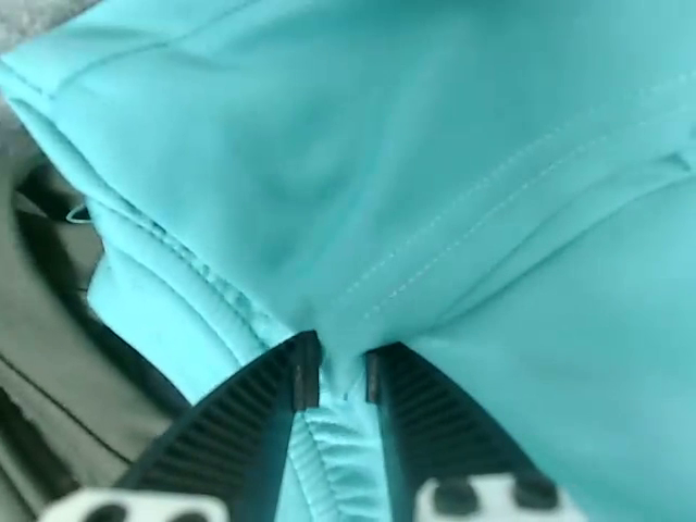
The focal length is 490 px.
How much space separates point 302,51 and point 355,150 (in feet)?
0.076

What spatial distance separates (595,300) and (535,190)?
3.1cm

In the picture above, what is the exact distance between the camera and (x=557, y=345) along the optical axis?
0.122 metres

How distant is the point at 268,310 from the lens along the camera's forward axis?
4.65 inches

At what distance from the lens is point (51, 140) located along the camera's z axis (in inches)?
4.18

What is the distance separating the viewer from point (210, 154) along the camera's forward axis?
108 mm

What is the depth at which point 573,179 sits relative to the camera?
0.113m

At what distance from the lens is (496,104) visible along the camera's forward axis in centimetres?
10.8

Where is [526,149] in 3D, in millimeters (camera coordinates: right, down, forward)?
(41, -26, 112)

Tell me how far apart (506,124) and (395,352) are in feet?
0.191

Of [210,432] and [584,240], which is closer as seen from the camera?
[210,432]

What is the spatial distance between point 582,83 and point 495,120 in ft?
0.064

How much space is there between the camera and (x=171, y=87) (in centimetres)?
10.2

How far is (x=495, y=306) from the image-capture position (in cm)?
12.1

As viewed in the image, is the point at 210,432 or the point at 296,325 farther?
the point at 296,325

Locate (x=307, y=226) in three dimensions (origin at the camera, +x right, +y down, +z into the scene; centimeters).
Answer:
(-0.9, -0.8, 11.6)

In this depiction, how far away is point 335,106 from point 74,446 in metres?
0.110

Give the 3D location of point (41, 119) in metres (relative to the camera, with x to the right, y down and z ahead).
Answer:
(-0.065, -0.031, 0.106)

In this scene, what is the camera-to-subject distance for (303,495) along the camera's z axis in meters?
0.137

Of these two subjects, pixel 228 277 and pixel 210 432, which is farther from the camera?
pixel 228 277

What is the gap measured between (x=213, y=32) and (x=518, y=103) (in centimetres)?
6.6
